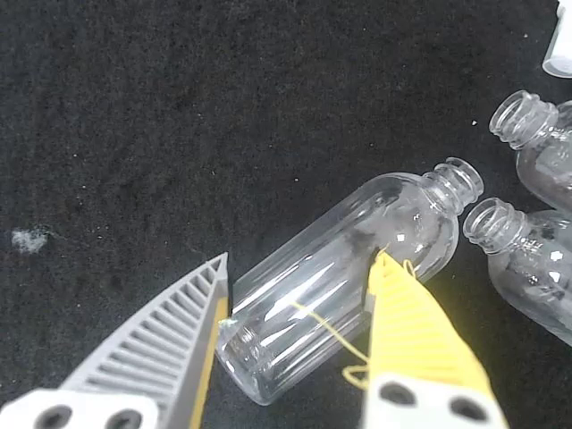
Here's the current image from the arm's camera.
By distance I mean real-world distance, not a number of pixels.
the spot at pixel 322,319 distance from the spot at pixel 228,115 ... 9.1 cm
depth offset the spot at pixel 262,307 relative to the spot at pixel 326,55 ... -2.9 cm
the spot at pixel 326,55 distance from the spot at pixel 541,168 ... 9.6 cm
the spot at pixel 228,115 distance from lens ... 17.1 cm
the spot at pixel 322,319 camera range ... 14.1 cm
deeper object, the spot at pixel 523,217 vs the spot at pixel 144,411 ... The spot at pixel 523,217
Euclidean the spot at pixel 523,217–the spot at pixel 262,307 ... 10.4 cm
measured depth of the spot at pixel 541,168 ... 15.6 cm
